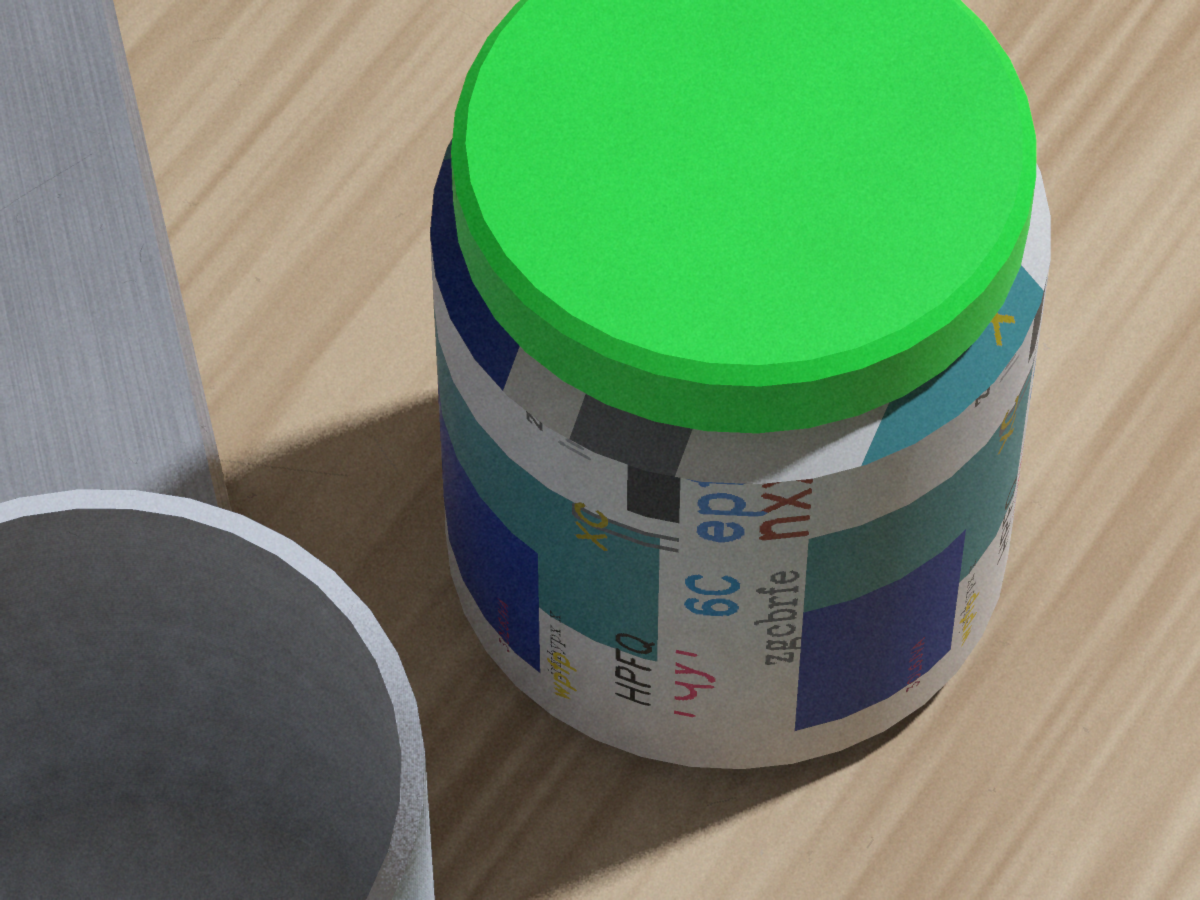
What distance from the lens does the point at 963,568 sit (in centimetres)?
64.1

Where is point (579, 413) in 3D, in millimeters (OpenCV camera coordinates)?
(-3, -5, 598)

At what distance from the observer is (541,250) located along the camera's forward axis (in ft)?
1.940

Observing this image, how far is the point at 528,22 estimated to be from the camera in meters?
0.613

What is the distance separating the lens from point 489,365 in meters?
0.605

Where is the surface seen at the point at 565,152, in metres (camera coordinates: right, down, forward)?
(-0.005, -0.040, 0.600)

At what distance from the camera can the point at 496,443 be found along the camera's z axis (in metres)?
0.617

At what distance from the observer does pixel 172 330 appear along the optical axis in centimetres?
69.5

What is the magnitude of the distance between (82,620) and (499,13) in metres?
0.171

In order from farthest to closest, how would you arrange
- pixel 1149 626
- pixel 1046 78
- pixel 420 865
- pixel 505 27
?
pixel 1046 78 → pixel 1149 626 → pixel 505 27 → pixel 420 865

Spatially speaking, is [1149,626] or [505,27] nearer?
[505,27]

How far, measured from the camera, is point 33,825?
0.656m

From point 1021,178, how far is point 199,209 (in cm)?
17.4

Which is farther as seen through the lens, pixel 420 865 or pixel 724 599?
pixel 724 599

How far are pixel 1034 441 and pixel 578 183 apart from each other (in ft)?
0.419

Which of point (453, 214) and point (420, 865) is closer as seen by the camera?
point (420, 865)

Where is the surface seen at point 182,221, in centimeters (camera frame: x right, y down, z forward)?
(-6.7, -3.7, 72.2)

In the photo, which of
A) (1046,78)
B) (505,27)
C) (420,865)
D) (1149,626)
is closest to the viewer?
(420,865)

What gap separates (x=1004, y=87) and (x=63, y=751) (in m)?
0.165

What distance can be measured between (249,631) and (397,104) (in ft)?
0.492

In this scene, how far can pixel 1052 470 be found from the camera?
2.281 ft

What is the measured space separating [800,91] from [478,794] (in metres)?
0.124

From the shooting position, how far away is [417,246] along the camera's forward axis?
71.9 cm
